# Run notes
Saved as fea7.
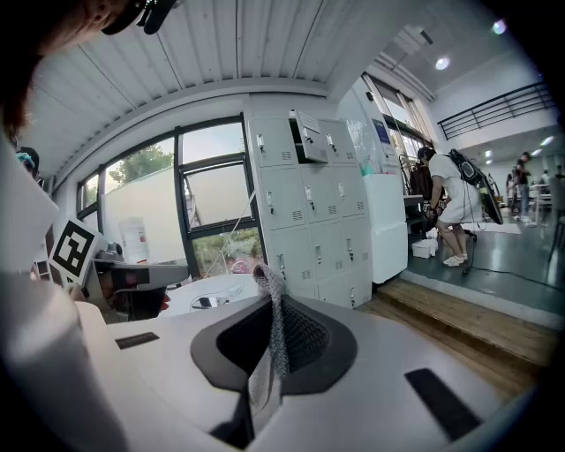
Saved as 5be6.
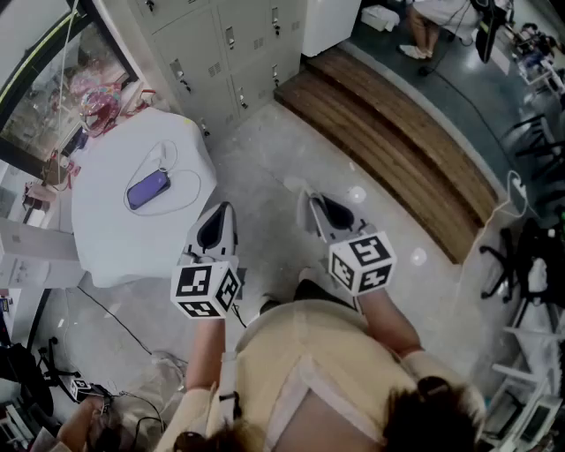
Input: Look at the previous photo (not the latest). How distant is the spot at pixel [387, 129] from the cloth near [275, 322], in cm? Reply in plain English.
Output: Measured point to point, the cloth near [275, 322] and the spot at pixel [387, 129] are 315.8 cm apart.
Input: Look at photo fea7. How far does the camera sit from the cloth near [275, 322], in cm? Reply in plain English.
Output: The camera is separated from the cloth near [275, 322] by 9.4 cm.
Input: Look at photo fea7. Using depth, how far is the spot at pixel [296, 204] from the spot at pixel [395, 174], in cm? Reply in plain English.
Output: The actual distance between the spot at pixel [296, 204] and the spot at pixel [395, 174] is close to 116.4 cm.
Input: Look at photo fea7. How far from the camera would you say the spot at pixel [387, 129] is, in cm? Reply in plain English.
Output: The scene depth at the spot at pixel [387, 129] is 174.3 cm.
